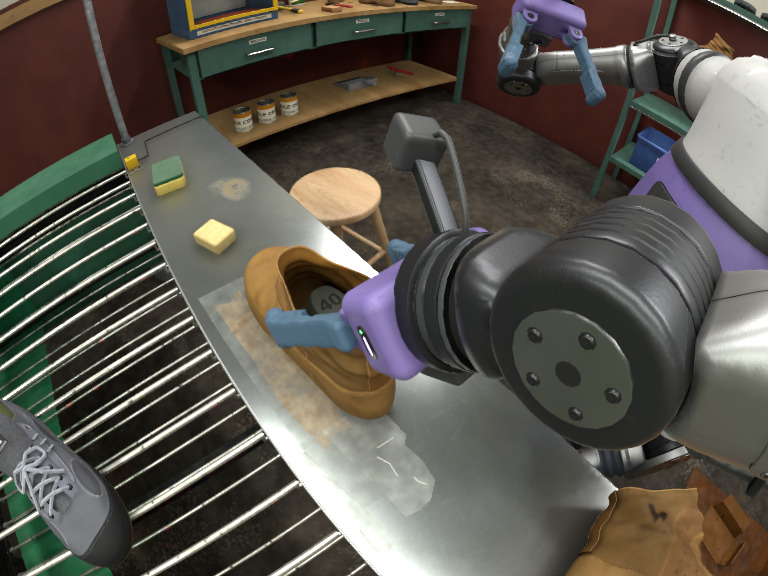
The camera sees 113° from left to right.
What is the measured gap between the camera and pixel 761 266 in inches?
12.05

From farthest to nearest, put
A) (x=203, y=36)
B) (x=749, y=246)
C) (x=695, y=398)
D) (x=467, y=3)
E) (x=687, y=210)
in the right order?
(x=467, y=3) → (x=203, y=36) → (x=687, y=210) → (x=749, y=246) → (x=695, y=398)

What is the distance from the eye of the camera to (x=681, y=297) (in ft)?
0.26

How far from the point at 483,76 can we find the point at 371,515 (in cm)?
302.2

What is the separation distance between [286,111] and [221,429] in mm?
1756

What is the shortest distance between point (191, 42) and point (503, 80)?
1.49 meters

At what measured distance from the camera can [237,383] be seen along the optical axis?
1.403 ft

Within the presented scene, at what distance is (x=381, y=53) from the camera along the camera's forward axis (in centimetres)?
273.7

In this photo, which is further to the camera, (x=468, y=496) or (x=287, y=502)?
(x=287, y=502)

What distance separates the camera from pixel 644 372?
79 mm

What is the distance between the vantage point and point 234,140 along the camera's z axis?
1887 mm

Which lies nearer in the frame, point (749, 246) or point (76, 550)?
point (76, 550)

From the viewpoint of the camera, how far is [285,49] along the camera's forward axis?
1.64m

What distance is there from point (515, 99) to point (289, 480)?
2.75 meters

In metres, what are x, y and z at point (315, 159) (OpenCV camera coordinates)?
(-0.398, -0.747, 2.149)

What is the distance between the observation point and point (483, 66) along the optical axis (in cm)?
254.9

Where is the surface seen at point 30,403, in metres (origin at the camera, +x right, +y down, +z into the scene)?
(-0.998, 0.326, 0.737)

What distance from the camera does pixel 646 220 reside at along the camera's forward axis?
0.10 metres

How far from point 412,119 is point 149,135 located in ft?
3.29

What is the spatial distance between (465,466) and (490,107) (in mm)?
2933

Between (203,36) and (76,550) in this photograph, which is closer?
(76,550)

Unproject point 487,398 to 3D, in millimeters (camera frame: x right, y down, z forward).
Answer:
(120, 128, 425)

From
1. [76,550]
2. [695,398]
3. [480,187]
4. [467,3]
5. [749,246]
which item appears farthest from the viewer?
[467,3]
